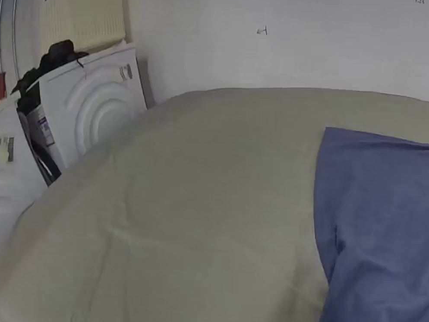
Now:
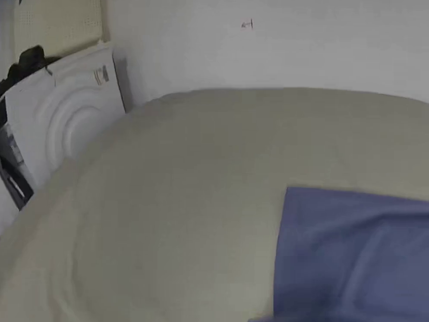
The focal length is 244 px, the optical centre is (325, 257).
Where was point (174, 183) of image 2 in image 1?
[216, 151]
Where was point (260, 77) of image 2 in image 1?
[273, 78]
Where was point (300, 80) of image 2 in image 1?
[310, 82]
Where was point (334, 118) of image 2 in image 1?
[343, 110]
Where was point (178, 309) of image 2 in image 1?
[233, 223]
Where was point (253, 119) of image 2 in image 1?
[274, 110]
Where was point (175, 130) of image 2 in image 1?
[205, 118]
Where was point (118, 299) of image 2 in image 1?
[176, 223]
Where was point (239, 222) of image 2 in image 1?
[277, 172]
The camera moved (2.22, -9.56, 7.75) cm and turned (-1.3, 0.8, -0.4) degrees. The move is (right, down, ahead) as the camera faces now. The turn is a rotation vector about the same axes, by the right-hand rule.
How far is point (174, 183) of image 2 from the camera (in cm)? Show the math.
Same point in image 1: (216, 151)
Lens distortion: too large to triangulate
Estimated depth ≈ 31.8 cm
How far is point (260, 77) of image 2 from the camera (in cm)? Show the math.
Same point in image 1: (273, 78)
Lens distortion: too large to triangulate
Estimated depth ≈ 78.4 cm
